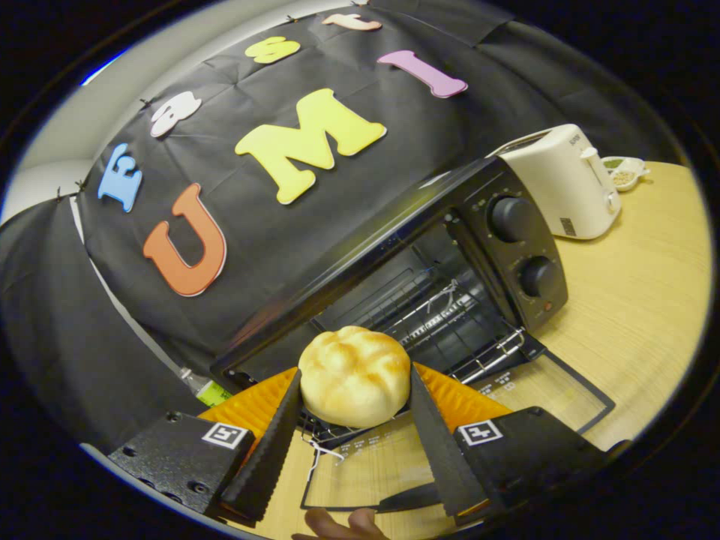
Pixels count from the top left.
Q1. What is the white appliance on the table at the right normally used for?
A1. It is normally used for toasting slices of bread.

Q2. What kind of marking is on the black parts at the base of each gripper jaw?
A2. Each has a square black-and-white marker printed on it.

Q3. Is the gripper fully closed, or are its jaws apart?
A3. Open, with jaws apart

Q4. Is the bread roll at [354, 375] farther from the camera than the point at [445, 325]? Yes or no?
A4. No

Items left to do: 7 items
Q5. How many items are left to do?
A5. There are 7 items left to do.

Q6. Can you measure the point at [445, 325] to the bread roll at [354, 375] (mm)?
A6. 191

